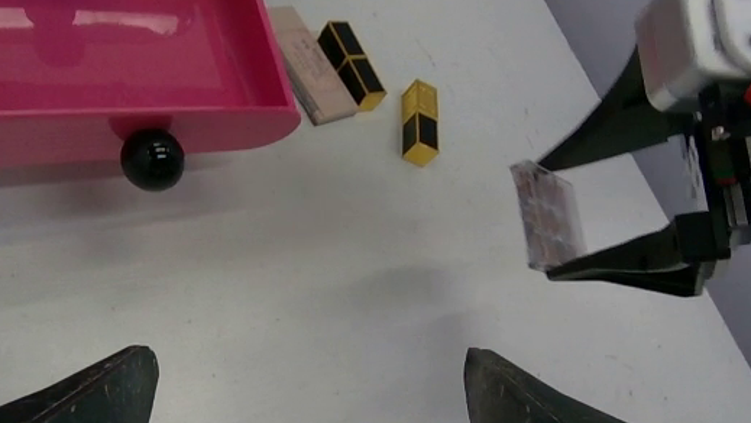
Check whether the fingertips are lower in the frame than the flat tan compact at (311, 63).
Yes
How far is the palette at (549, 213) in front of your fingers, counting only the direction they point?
180 millimetres
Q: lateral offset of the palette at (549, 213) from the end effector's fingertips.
Right by 140 millimetres
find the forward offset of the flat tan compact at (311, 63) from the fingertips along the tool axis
348 millimetres
